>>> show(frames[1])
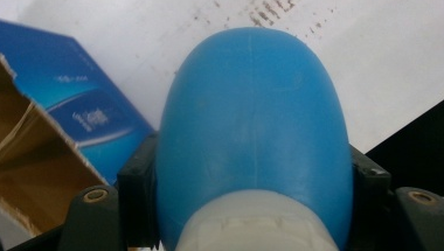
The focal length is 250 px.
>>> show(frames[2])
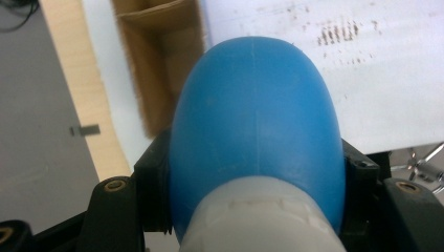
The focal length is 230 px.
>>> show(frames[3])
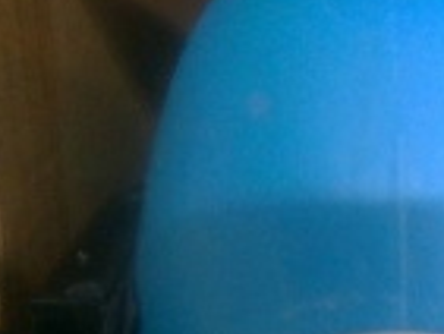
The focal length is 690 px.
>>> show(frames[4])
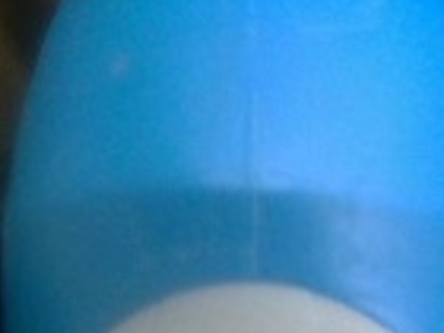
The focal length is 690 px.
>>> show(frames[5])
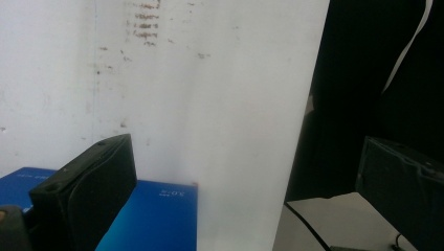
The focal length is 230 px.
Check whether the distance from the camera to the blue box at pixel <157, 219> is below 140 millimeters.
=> No
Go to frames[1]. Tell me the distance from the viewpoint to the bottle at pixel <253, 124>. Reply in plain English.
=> As far as I can tell, the bottle at pixel <253, 124> is 70 millimeters from the camera.
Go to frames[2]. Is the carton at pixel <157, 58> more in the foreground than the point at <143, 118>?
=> No
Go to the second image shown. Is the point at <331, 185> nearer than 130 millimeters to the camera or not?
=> Yes
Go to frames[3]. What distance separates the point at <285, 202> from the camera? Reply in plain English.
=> The depth of the point at <285, 202> is 70 millimeters.
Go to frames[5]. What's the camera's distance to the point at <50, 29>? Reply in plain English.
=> The camera sees the point at <50, 29> at a depth of 282 millimeters.
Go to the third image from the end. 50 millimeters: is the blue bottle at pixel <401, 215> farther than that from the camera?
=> Yes
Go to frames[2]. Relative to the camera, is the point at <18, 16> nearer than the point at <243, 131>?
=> No
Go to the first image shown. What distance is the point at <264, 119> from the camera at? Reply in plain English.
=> From the lens, the point at <264, 119> is about 71 millimeters away.
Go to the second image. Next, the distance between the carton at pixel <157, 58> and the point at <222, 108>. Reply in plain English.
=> Taking depth into account, the carton at pixel <157, 58> and the point at <222, 108> are 349 millimeters apart.
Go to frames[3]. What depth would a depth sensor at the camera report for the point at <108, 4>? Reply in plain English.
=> The depth of the point at <108, 4> is 113 millimeters.
